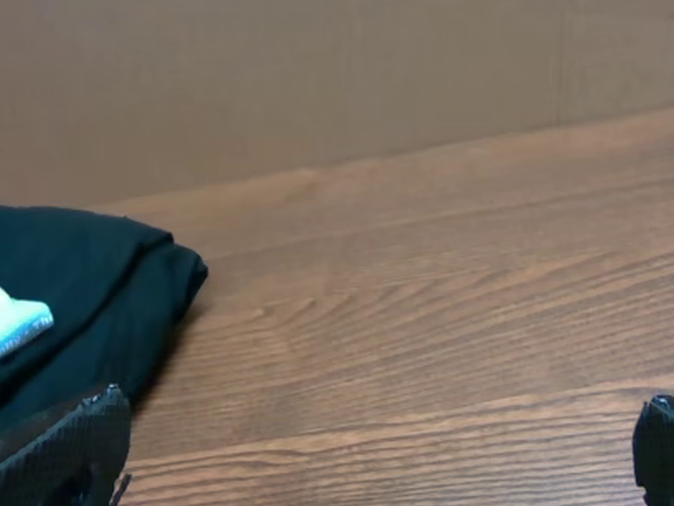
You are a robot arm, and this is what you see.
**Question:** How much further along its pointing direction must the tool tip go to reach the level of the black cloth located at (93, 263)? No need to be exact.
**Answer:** approximately 0.23 m

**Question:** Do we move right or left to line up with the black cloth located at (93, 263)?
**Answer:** left

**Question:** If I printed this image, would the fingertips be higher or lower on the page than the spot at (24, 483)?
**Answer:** higher

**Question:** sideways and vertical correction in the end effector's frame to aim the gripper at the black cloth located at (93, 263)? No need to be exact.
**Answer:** left by 0.19 m, down by 0.10 m

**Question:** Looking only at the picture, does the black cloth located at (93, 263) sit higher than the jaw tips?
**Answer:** yes

